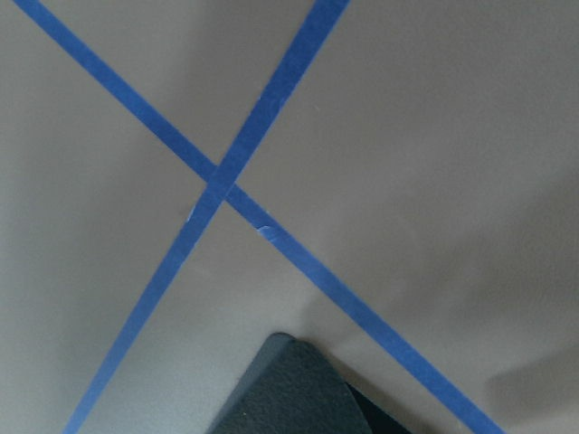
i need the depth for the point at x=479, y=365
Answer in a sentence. From the lens, the point at x=479, y=365 is about 0.157 m away.
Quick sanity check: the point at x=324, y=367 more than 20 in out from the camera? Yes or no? no
